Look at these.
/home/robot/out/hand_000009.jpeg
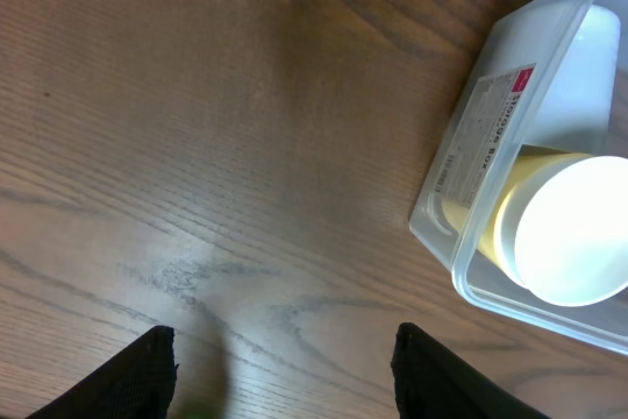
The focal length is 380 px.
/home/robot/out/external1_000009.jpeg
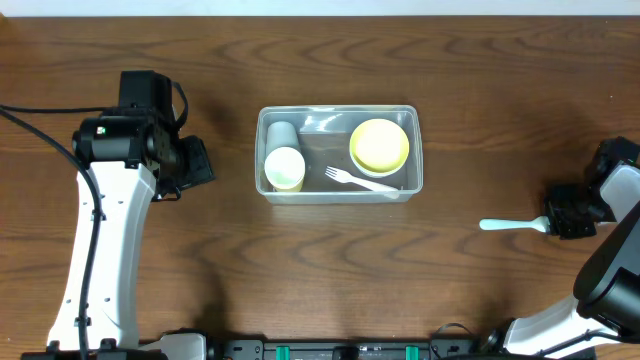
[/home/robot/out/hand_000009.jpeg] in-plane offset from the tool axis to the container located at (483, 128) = 121 millimetres to the right and 19 millimetres up
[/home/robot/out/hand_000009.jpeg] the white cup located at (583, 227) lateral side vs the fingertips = Right
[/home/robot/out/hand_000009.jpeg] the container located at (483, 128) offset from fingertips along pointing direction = 146 millimetres
